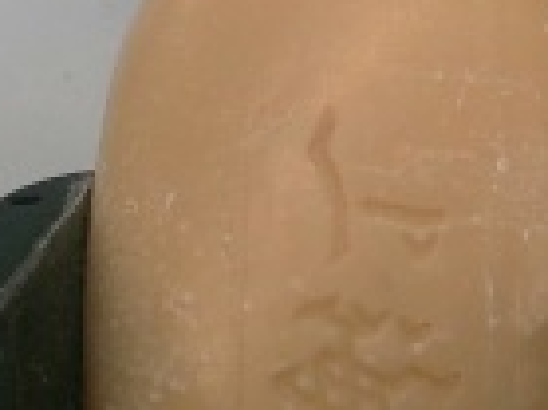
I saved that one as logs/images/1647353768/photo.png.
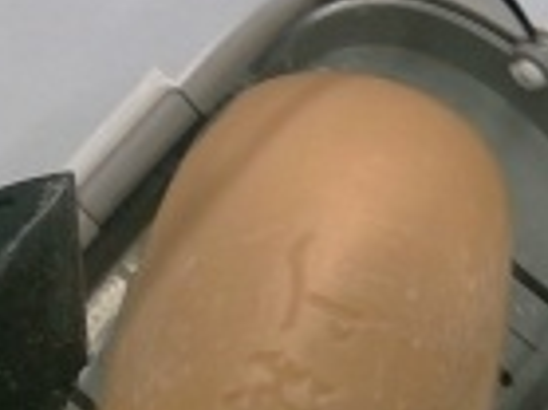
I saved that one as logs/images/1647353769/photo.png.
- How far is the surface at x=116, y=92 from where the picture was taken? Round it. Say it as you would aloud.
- twenty centimetres
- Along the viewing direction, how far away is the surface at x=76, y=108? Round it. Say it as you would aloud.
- twenty centimetres
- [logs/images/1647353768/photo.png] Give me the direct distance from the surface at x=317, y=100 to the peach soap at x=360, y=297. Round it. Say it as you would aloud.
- two centimetres
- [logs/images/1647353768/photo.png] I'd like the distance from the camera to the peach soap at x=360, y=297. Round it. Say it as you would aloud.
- seven centimetres
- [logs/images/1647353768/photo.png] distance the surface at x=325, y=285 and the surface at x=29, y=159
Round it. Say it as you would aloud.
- thirteen centimetres
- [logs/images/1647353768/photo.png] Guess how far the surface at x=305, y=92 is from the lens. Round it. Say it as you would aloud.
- eight centimetres
